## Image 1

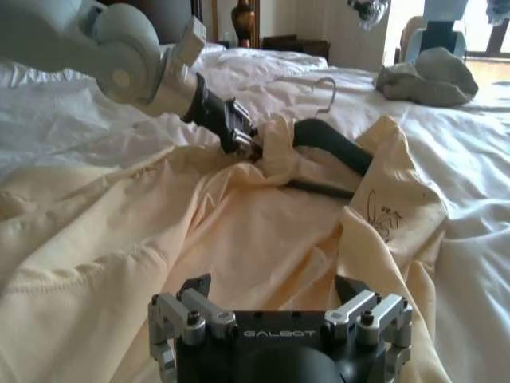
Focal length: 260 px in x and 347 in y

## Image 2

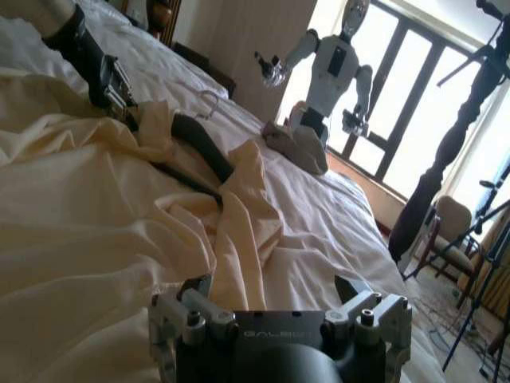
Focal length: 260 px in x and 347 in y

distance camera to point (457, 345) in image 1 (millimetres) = 224
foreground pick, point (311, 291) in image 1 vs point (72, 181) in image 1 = point (311, 291) in image 1
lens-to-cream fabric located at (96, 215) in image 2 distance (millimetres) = 281
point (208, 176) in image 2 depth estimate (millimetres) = 507
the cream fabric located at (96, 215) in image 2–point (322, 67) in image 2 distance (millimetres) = 1744
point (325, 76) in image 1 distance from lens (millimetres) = 1314
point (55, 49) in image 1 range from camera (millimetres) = 342
